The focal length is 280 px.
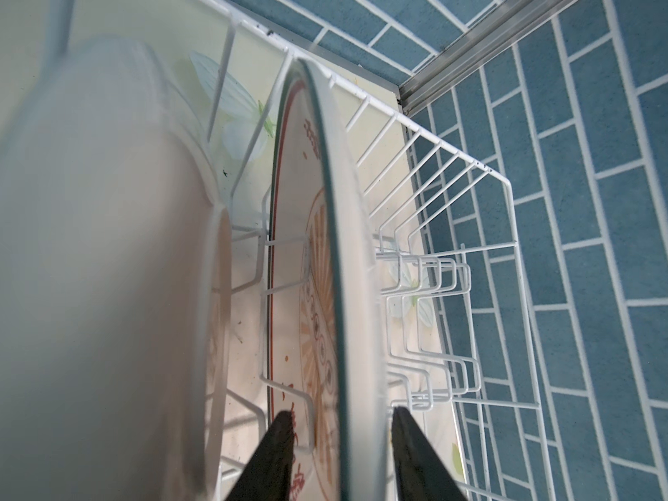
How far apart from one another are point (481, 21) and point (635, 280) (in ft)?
1.06

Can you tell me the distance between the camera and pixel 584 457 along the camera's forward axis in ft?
1.01

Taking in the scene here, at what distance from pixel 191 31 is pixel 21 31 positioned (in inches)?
3.99

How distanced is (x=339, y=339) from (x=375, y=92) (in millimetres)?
381

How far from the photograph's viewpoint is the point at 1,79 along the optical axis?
0.16 m

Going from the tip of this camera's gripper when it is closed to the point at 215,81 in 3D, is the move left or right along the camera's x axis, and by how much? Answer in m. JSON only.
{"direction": "left", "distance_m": 0.096}

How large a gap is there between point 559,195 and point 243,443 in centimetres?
39.7

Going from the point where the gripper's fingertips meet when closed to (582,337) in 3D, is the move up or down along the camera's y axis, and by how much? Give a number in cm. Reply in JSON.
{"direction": "down", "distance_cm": 3.7}

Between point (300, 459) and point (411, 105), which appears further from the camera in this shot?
point (411, 105)

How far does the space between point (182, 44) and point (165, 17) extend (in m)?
0.02

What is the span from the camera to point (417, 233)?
37.5 cm

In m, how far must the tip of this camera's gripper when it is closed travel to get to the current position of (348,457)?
0.04

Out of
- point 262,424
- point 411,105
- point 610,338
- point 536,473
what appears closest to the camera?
point 262,424

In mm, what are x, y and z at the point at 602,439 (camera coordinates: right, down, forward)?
(295, 194, 296)

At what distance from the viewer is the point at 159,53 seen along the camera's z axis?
0.700 feet

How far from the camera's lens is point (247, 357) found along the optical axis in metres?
0.21

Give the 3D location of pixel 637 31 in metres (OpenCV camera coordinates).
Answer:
(0.298, -0.202, 0.282)

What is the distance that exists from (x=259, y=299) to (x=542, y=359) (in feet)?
1.14

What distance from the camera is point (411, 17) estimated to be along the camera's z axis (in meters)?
0.34

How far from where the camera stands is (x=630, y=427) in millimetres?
278

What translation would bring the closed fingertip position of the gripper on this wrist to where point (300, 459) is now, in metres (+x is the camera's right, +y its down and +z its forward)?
(-0.013, 0.020, 0.012)

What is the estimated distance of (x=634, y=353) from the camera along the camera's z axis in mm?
276

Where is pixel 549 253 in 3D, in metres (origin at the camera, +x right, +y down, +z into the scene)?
(0.258, 0.004, 0.333)

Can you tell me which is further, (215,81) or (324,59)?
(324,59)

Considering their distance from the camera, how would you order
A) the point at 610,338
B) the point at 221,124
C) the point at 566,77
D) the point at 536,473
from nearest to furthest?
the point at 221,124 < the point at 610,338 < the point at 566,77 < the point at 536,473

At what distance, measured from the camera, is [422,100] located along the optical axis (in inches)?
17.62

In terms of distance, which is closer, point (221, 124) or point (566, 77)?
point (221, 124)
